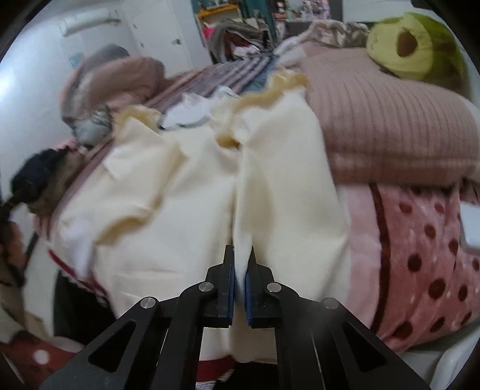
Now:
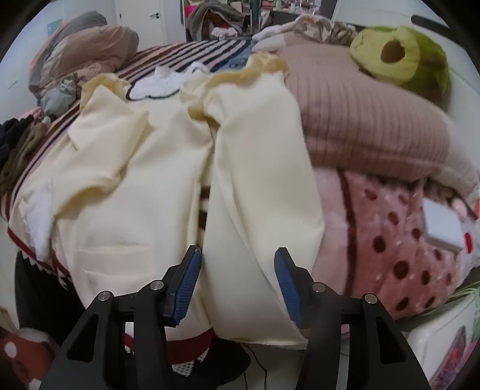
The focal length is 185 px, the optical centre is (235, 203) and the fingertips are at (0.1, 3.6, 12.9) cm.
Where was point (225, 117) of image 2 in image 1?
[251, 142]
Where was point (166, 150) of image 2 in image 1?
[199, 180]
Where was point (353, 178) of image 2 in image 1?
[386, 193]
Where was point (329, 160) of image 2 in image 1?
[360, 176]
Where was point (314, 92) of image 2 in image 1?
[336, 104]
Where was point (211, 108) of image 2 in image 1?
[238, 133]
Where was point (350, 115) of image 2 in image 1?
[375, 124]
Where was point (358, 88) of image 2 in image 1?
[380, 91]
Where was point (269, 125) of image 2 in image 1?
[293, 147]
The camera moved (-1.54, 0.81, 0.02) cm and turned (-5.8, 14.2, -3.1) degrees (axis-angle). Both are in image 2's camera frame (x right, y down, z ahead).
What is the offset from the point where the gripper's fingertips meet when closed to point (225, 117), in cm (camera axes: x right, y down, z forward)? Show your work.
Same point in image 1: (251, 142)
Lens distortion: too large to triangulate
Depth ≈ 19.7 cm
Right of the camera ≈ -1.2 cm
Down from the camera ≈ -9.9 cm
Offset = (right, down, depth) - fingertips = (-1.2, -9.9, 19.7) - (0.1, 3.6, 12.9) = (-1.3, -13.5, 6.8) cm
Would the fingertips close on that exact spot? no
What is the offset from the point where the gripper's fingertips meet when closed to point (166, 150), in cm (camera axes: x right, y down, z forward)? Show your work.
Same point in image 1: (199, 180)
Lens distortion: too large to triangulate
Depth ≈ 20.5 cm
Right of the camera ≈ -8.3 cm
Down from the camera ≈ -6.4 cm
Offset = (right, down, depth) - fingertips = (-8.3, -6.4, 20.5) - (0.1, 3.6, 12.9) = (-8.4, -10.0, 7.6) cm
Would the fingertips close on that exact spot? no
